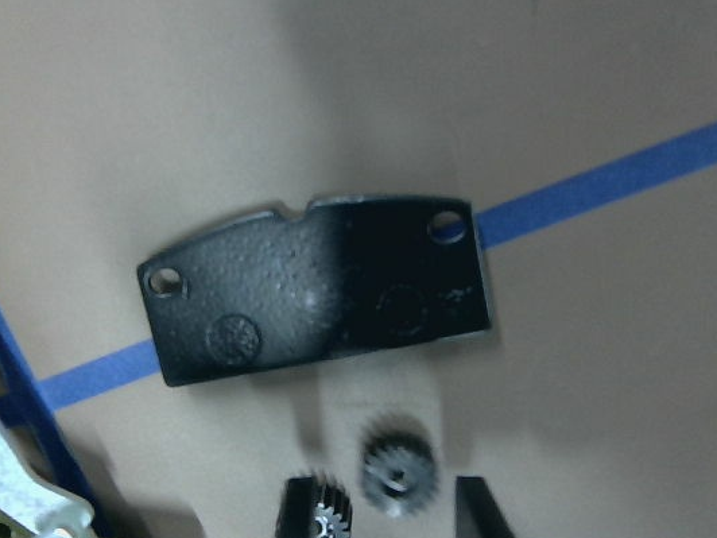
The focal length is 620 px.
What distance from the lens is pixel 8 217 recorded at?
0.173 meters

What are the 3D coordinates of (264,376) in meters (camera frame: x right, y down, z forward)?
(-0.027, 0.031, 0.178)

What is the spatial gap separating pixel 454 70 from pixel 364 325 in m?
0.069

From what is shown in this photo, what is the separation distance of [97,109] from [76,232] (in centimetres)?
3.4

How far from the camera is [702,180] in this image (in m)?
0.165

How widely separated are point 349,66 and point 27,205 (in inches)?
3.81

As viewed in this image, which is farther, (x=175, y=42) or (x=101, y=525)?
(x=101, y=525)

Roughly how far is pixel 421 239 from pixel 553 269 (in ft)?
0.127

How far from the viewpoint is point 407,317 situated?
16.3cm

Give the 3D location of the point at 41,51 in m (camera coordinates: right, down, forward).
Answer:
(-0.084, -0.058, 0.165)

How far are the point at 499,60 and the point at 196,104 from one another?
3.12 inches

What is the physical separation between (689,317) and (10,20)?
0.198 meters

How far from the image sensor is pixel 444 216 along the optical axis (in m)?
0.161

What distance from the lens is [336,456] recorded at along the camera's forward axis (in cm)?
18.2

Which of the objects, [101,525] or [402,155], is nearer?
[402,155]

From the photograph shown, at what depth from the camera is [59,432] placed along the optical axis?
0.183 meters

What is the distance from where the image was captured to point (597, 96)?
162 mm

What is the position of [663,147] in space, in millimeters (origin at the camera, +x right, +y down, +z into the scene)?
(78, -31, 164)

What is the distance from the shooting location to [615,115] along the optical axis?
163mm

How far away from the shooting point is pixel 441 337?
0.164 meters

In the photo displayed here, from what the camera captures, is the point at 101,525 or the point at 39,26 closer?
the point at 39,26
